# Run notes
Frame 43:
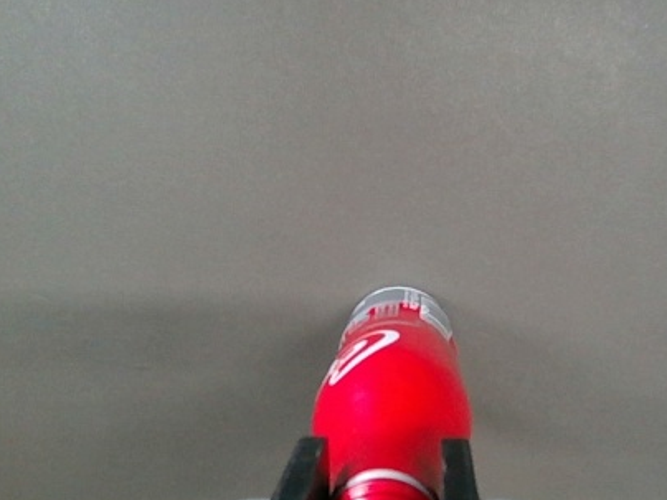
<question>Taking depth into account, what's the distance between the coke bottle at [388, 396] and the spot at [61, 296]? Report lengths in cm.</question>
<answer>Taking depth into account, the coke bottle at [388, 396] and the spot at [61, 296] are 20.0 cm apart.</answer>
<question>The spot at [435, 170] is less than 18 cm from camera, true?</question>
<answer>No.</answer>
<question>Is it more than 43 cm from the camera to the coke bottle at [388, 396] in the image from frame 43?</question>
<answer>No.</answer>
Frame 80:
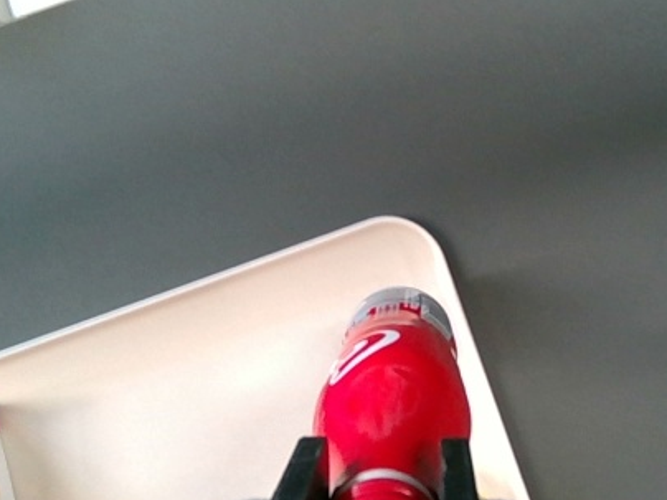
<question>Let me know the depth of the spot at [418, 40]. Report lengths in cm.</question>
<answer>In camera coordinates, the spot at [418, 40] has a depth of 37.7 cm.</answer>
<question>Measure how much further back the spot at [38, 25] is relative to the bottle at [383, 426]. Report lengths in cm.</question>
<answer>How much farther the spot at [38, 25] is than the bottle at [383, 426] from the camera: 26.4 cm.</answer>
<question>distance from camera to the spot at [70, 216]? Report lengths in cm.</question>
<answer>Seen from the camera, the spot at [70, 216] lies at a depth of 41.7 cm.</answer>
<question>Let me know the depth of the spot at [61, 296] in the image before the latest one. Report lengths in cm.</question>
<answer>From the lens, the spot at [61, 296] in the image before the latest one is about 31.4 cm away.</answer>
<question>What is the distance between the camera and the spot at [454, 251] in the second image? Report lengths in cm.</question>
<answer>The spot at [454, 251] in the second image appears at a camera distance of 37.5 cm.</answer>
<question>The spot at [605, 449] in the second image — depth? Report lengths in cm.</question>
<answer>The spot at [605, 449] in the second image lies at roughly 36.1 cm from the camera.</answer>
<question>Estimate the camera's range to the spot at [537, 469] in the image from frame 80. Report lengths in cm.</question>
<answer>By my estimate, the spot at [537, 469] in the image from frame 80 is 36.9 cm from the camera.</answer>
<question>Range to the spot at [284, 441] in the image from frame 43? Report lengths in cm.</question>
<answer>The z-distance from the camera to the spot at [284, 441] in the image from frame 43 is 31.4 cm.</answer>
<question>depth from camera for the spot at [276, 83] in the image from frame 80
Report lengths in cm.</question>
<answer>From where the picture was taken, the spot at [276, 83] in the image from frame 80 is about 39.3 cm away.</answer>
